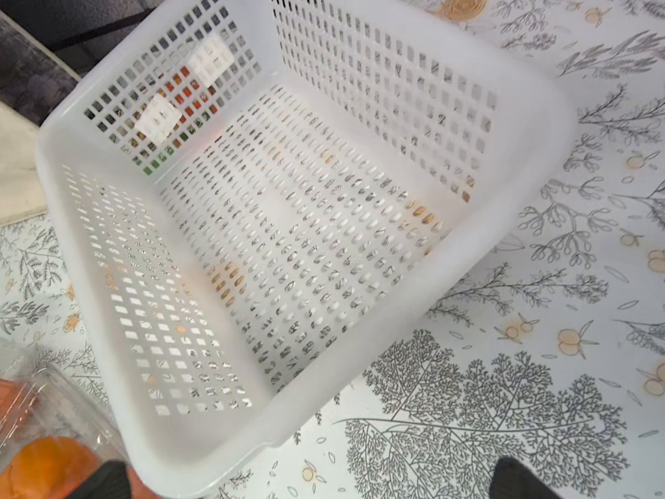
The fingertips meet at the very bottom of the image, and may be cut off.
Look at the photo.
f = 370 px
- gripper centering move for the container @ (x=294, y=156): left: 1.2 cm; up: 1.8 cm
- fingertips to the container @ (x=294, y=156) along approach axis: 30.1 cm
